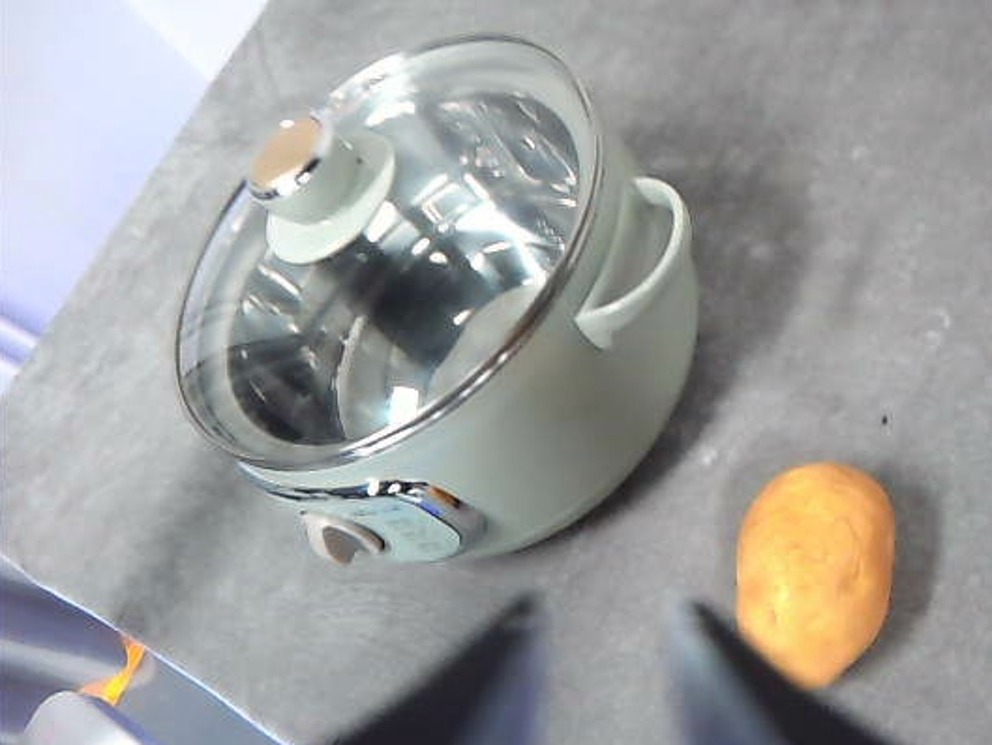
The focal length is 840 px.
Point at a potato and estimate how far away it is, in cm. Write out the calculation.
Position in the image: (814, 571)
Edges: (736, 574), (893, 574)
Span in the image = 893 − 736 = 157 px
Real span ≈ 6.1 cm
Distance from the camera = focal length × real span / span in the image = 840 × 6.1 / 157 = 32.6 cm
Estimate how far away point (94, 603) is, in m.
0.59
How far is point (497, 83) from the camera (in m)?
0.42
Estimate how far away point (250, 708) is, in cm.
49.2
